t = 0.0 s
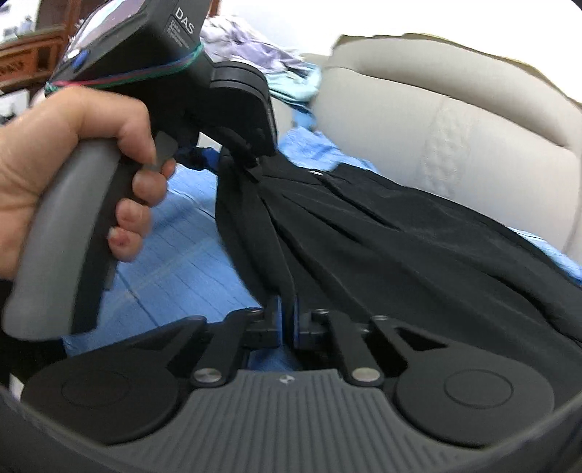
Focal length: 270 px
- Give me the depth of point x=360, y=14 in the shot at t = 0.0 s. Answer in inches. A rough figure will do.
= 22
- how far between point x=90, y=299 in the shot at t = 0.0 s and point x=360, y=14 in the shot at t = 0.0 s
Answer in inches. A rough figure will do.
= 33
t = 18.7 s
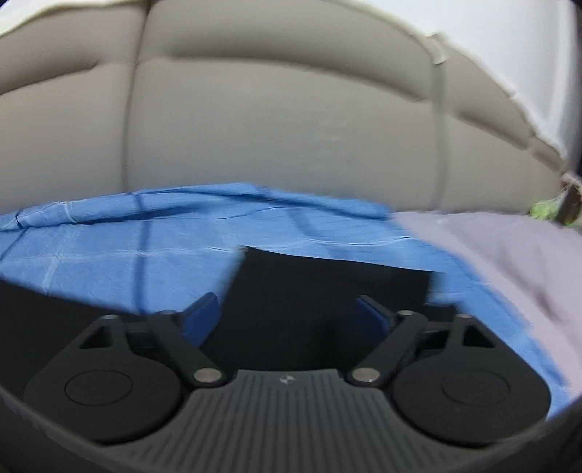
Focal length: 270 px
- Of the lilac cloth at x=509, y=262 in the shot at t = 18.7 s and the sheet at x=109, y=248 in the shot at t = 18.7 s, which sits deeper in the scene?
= lilac cloth
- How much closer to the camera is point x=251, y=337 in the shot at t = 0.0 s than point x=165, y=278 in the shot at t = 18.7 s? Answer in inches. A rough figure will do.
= 5
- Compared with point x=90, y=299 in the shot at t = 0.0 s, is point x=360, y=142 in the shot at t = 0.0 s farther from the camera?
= yes
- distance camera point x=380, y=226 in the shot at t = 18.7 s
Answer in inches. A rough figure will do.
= 15
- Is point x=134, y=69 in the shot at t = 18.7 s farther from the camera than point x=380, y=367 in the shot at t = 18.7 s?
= yes
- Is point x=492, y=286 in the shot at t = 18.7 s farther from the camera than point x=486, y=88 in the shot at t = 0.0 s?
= no
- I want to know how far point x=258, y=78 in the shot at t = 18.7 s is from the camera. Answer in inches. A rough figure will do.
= 15
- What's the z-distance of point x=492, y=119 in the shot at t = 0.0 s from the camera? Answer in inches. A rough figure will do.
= 15
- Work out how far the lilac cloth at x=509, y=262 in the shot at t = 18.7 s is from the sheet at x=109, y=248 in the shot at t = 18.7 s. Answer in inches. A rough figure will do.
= 26
